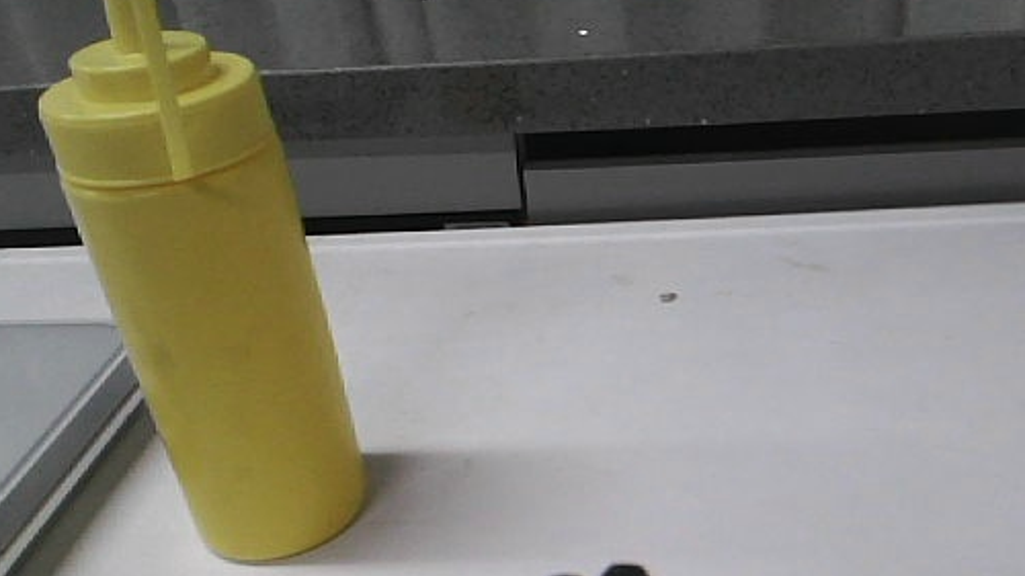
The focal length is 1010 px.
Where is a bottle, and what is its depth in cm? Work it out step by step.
Position in the image: (171, 158)
Edge pixels: (95, 264), (293, 198)
Span in the image = sqrt((293 - 95)**2 + (264 - 198)**2) = 209 px
True span ~ 5.9 cm
Depth = focal length * true span / span in the image = 1010 * 5.9 / 209 = 28.5 cm
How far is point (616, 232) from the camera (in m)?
0.569
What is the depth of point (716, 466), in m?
0.387
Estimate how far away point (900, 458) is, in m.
0.384
